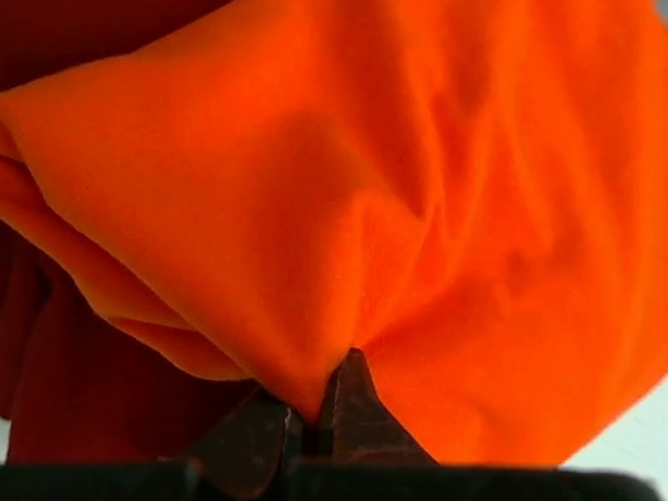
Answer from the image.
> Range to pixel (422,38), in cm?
16.8
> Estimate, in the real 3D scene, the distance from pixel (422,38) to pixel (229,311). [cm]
9.5
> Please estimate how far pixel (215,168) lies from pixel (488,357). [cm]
8.7
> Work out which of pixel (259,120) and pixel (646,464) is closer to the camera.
pixel (259,120)
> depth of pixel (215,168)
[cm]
13.6
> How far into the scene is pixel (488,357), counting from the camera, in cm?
16.4
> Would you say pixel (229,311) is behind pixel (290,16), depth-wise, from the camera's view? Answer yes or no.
No.
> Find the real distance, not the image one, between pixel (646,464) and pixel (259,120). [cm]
35.3
